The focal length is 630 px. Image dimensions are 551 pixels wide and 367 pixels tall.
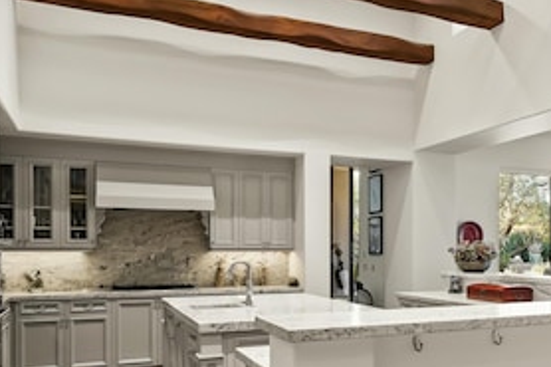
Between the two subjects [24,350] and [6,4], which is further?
[24,350]

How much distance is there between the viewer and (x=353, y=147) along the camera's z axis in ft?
23.1

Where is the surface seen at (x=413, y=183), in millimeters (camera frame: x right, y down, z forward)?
(1601, 1, 7157)

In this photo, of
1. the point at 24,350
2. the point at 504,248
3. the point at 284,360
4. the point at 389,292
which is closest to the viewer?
the point at 284,360

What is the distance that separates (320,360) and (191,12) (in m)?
4.45

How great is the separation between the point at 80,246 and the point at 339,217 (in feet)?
16.2

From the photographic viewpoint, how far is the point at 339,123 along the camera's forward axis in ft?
23.2

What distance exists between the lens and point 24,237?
676 centimetres

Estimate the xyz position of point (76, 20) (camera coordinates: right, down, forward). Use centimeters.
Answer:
(-176, -145, 645)

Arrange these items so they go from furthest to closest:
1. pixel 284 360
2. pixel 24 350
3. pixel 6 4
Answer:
pixel 24 350 → pixel 6 4 → pixel 284 360

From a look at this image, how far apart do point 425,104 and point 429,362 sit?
17.1 feet

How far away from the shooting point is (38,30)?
20.8ft

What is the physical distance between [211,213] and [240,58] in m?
1.70

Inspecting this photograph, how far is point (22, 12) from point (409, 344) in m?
5.30

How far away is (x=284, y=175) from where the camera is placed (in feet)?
24.5

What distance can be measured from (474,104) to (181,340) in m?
3.50

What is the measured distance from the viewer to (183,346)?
4.35 m

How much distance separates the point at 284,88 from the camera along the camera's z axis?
6.98 metres

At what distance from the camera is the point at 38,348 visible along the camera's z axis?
6.35 m

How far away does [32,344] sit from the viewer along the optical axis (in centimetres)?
634

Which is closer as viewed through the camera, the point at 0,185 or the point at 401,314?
the point at 401,314

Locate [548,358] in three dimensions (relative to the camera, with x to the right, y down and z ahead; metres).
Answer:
(1.10, 0.70, 2.34)
